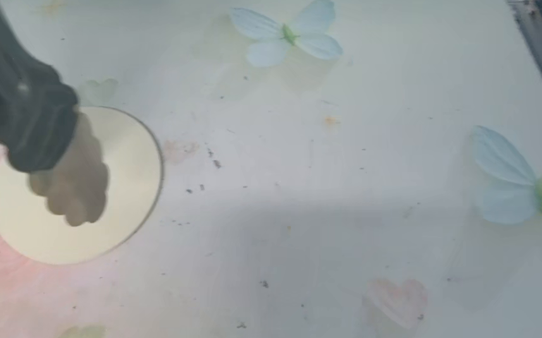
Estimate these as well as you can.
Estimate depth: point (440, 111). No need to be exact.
Estimated at 41 cm.

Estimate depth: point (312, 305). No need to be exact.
Estimated at 30 cm.

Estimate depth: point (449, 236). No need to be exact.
Estimated at 35 cm.

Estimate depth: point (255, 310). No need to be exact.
Estimated at 30 cm.

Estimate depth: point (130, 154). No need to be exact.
Estimated at 35 cm.

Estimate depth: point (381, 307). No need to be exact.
Estimated at 31 cm.

